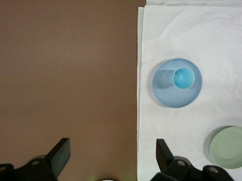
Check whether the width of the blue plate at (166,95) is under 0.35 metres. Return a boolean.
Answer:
True
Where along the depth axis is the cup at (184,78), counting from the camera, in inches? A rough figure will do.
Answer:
Somewhere near 22 inches.
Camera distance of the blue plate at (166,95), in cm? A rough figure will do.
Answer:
Close to 60 centimetres.
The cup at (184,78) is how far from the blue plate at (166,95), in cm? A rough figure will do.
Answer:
9 centimetres or so.
